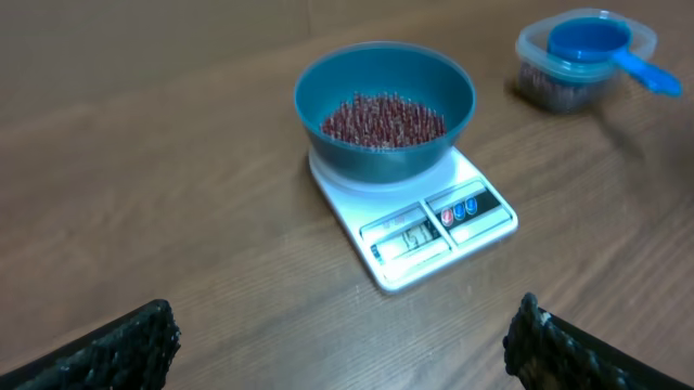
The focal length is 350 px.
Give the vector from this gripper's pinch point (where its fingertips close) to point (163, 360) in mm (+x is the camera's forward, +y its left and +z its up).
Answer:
(-6, 47, -8)

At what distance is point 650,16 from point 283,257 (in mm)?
762

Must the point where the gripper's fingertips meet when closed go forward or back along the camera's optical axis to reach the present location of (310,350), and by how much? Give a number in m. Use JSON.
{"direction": "forward", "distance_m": 0.185}

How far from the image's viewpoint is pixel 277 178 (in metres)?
0.402

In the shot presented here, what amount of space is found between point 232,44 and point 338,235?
40.3 centimetres

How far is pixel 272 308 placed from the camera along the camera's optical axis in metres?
0.304

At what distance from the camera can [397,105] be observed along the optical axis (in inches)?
15.58

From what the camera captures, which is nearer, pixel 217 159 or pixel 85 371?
pixel 85 371

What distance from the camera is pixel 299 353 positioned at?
0.280 meters

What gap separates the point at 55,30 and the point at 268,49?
284 mm

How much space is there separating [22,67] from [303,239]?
17.92 inches

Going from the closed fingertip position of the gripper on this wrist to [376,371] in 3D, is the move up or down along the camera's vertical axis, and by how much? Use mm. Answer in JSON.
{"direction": "down", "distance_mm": 101}

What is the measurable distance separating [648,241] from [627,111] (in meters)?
0.212

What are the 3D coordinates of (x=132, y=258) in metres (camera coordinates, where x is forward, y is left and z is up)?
(0.341, 0.210, -0.061)

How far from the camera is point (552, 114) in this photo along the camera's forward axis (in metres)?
0.457

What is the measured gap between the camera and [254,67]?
0.557 m

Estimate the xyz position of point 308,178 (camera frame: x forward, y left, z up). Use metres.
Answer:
(0.400, 0.045, 0.020)

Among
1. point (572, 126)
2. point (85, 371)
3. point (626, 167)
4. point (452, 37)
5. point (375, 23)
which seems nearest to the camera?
point (85, 371)

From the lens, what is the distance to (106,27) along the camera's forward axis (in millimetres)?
476

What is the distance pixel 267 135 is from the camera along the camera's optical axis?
0.451m

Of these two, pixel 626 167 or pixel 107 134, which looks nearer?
pixel 626 167

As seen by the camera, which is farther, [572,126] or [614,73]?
[572,126]

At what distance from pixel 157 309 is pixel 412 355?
9.19 inches

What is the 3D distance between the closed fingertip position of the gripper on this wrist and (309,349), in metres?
0.208

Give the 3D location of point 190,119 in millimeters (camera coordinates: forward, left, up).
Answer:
(478, 216, 105)

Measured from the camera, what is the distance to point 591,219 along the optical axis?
351mm

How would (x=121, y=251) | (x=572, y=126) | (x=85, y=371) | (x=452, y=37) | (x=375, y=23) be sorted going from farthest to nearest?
(x=375, y=23), (x=452, y=37), (x=572, y=126), (x=121, y=251), (x=85, y=371)
